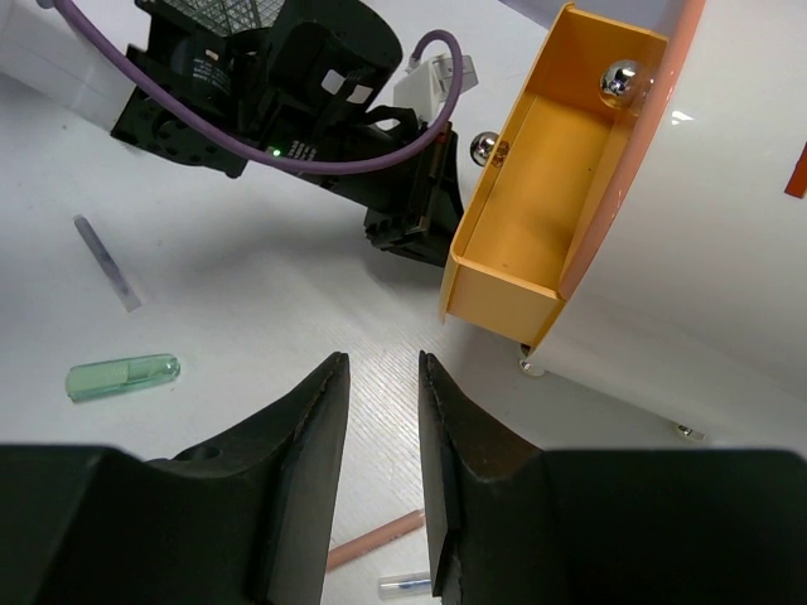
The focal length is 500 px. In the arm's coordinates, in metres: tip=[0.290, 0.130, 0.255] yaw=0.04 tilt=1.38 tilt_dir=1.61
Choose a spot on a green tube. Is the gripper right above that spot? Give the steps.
Green tube: pixel (105, 378)
Spot straight below the gripper: (391, 487)
Error right in the image ≈ -0.229 m
Error up in the image ≈ 0.076 m
Image right, in the arm's axes = (cos(yaw), sin(yaw)) = (cos(0.04), sin(0.04)) = (0.999, 0.040)
Image up, in the arm's axes = (-sin(yaw), cos(yaw)) = (-0.040, 0.999)
Move = error right × image right + error up × image up = -0.229 × (0.999, 0.040) + 0.076 × (-0.040, 0.999) = (-0.232, 0.067) m
Goal = tip + move = (0.290, 0.130) + (-0.232, 0.067) = (0.058, 0.197) m
Distance to move = √((-0.232)² + 0.067²) = 0.241 m
Lined up (within 0.02 m)? 0.241 ≥ 0.02, so no
